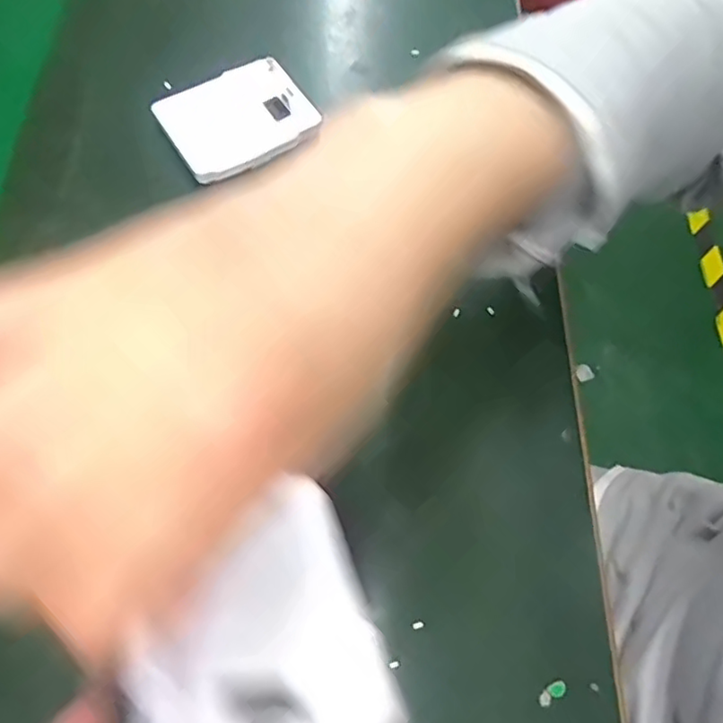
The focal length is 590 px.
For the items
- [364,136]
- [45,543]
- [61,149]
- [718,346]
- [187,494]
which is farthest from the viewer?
[718,346]

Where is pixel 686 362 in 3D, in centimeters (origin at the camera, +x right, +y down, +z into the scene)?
(64.9, 0.3, 116.8)

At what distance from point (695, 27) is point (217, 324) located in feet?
0.673

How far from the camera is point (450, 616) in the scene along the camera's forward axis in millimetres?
271

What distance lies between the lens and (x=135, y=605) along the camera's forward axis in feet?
0.418

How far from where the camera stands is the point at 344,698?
0.165m

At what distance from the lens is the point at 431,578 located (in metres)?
0.278

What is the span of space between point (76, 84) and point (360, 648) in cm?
37.6

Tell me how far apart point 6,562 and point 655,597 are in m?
0.411

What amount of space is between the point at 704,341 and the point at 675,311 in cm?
8.3

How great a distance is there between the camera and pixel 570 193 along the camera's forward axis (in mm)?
215

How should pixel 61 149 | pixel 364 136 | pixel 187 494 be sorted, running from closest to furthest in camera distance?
pixel 187 494 → pixel 364 136 → pixel 61 149

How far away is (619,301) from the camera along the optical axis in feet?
3.899

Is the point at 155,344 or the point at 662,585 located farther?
the point at 662,585

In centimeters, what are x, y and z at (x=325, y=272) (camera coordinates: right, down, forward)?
(-1.1, -2.7, 17.5)

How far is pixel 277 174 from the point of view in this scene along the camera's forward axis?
6.77 inches

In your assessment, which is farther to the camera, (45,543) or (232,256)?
(232,256)

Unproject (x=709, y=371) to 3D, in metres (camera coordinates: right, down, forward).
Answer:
(0.690, 0.020, 1.162)

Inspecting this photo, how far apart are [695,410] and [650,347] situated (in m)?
0.147

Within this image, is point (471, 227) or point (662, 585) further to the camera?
point (662, 585)

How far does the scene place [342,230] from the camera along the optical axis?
17.5cm

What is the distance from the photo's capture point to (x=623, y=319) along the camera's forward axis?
1.187 meters

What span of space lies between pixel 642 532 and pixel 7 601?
44.2cm
